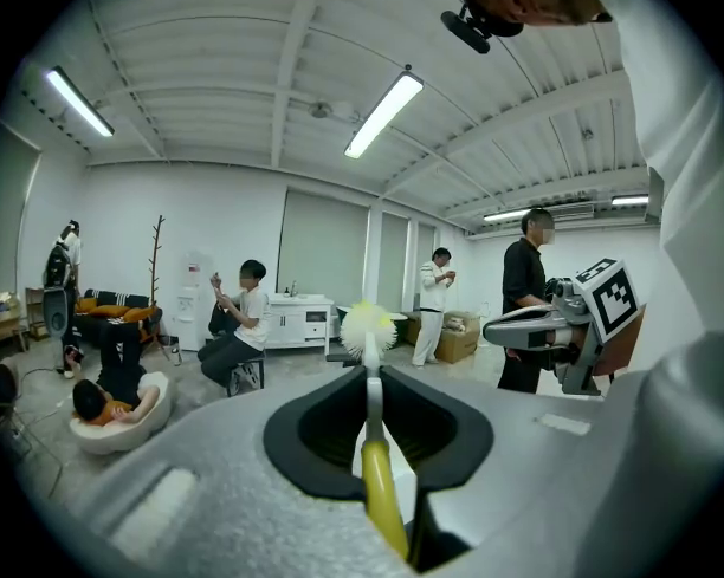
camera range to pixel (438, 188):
2.87m
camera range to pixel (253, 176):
2.27m
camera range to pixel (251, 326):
1.43m
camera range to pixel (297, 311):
2.32m
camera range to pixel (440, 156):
1.71m
